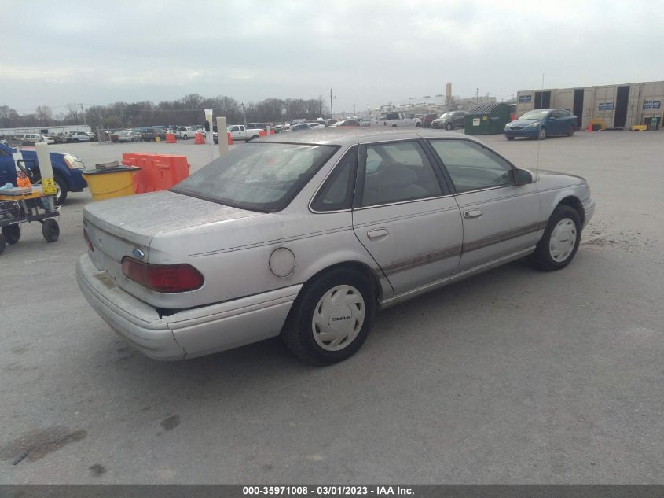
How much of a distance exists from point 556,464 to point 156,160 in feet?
25.8

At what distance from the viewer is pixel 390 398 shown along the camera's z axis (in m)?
2.97

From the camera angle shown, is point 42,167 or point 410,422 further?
point 42,167

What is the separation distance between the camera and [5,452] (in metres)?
2.60

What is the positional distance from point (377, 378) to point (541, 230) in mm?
2540

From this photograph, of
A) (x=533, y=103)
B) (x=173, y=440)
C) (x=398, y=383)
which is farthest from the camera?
(x=533, y=103)

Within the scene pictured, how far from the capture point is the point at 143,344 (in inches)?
107

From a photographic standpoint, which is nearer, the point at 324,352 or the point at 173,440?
the point at 173,440

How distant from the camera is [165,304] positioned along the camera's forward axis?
8.85 ft

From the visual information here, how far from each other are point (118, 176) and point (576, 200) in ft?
22.2

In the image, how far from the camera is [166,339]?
2648mm

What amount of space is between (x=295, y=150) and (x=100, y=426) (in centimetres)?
224

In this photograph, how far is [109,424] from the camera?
2816mm

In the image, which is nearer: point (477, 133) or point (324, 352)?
point (324, 352)

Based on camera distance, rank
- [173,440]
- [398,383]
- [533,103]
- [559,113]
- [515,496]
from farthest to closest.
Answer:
[533,103], [559,113], [398,383], [173,440], [515,496]

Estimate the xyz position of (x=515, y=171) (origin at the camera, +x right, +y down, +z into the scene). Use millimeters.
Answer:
(1680, -711, 4395)

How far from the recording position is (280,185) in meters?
3.30

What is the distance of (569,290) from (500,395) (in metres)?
2.08

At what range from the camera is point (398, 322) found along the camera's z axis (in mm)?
4055

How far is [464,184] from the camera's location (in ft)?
13.3

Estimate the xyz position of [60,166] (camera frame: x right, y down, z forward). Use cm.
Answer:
(-582, -177, 1030)

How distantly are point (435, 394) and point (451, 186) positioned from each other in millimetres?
1727

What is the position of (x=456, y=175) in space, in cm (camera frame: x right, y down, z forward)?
(105, -62, 406)
